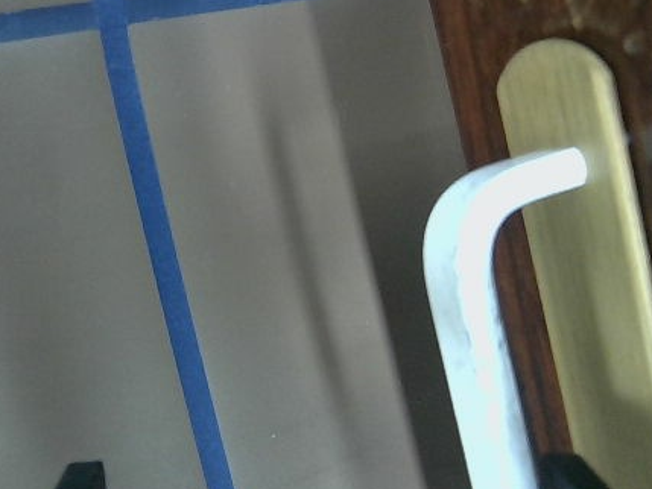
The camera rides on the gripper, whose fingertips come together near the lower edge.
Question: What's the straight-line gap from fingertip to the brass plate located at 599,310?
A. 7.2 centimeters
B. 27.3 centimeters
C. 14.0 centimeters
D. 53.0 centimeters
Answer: A

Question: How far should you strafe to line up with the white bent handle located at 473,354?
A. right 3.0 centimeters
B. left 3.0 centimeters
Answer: A

